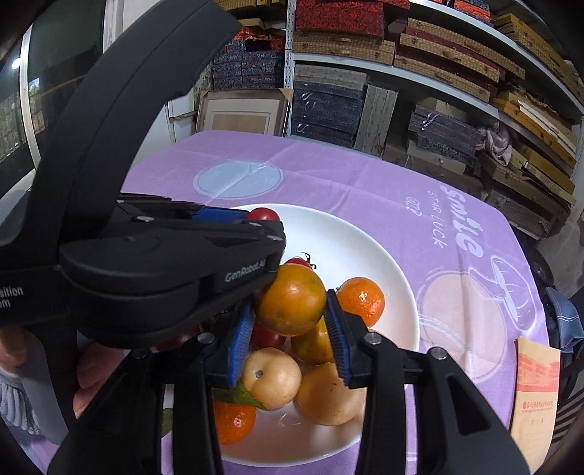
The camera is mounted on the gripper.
Q: Which is closer to the camera if you compare the surface at (259,307) and the surface at (232,117)? Tell me briefly.
A: the surface at (259,307)
Q: From the camera, how far is the surface at (299,311)? Answer in a sentence.
A: The surface at (299,311) sits about 10.2 centimeters away.
Q: Looking at this photo, what's the depth of the surface at (378,120)? Tell me briefly.
A: 101.7 centimeters, roughly.
Q: What distance separates the surface at (267,349) from the camera? Tell me briefly.
A: About 14.1 centimeters.
Q: Estimate the distance from the camera to the surface at (312,86). Tell me briefly.
A: Close to 102.6 centimeters.
